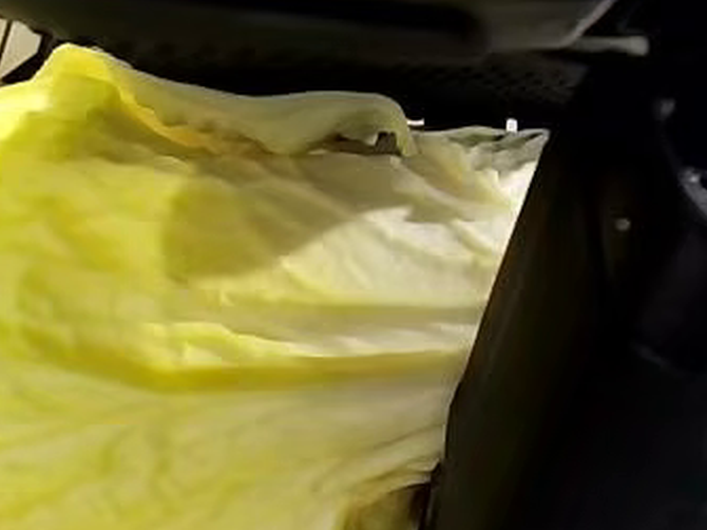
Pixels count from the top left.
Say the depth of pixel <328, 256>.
Estimated at 8.9 cm.
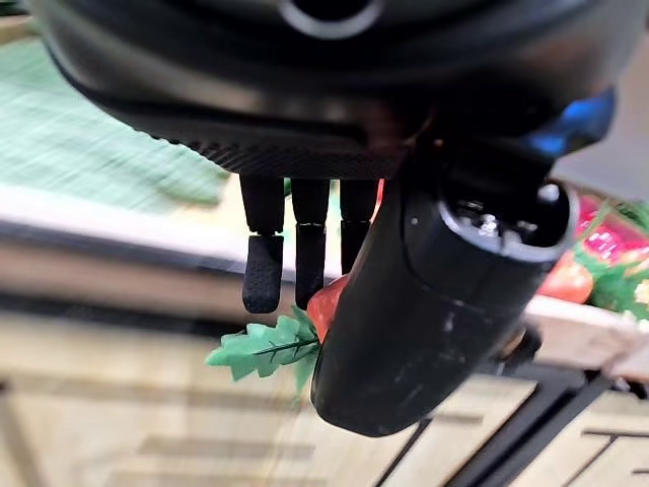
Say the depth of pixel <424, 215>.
Estimated at 4.9 cm.
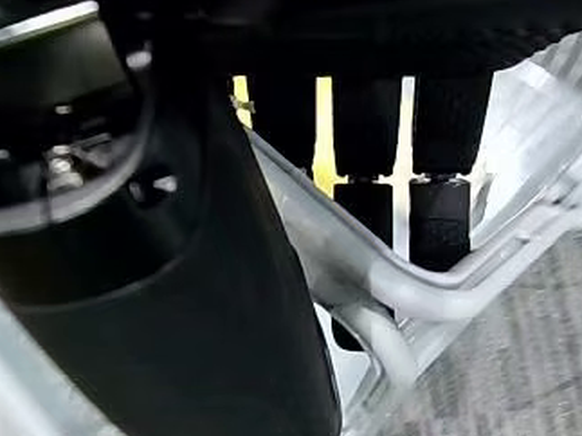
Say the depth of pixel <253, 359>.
Estimated at 7.2 cm.
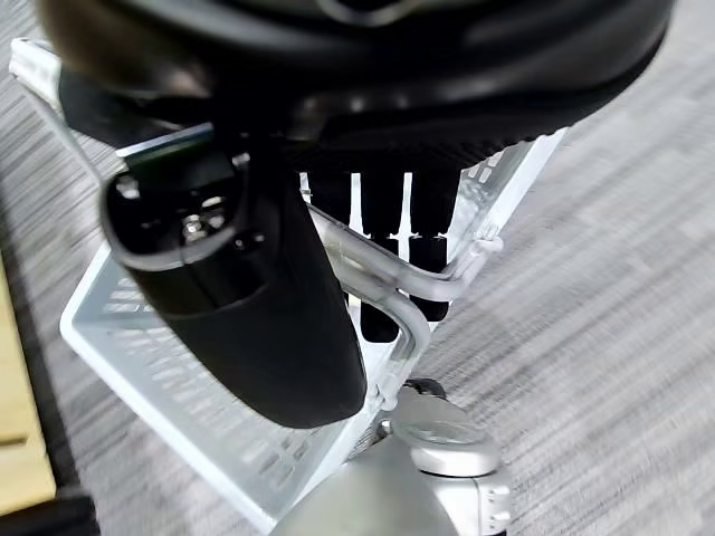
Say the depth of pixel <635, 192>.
Estimated at 62.3 cm.
